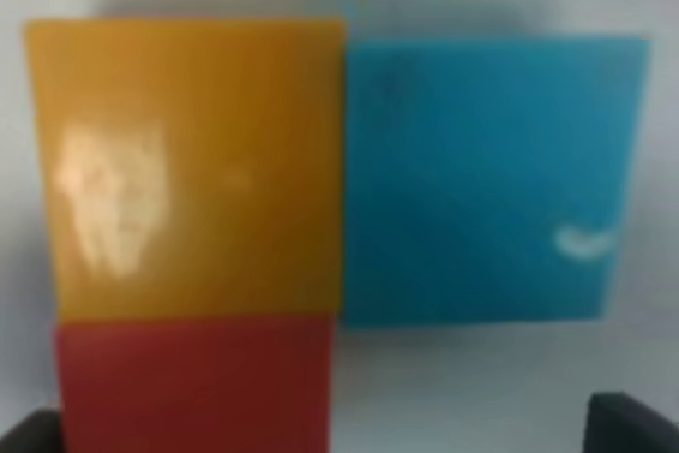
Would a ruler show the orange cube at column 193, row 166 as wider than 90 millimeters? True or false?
False.
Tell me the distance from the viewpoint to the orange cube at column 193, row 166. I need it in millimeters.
That's 99 millimeters.
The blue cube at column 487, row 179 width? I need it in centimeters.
Close to 4.1 centimeters.
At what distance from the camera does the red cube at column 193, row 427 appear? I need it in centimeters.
10.9 centimeters or so.
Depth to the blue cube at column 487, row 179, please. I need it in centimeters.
Somewhere near 10.3 centimeters.
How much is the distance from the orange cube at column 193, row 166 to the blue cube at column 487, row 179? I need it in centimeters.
The distance is about 4.1 centimeters.
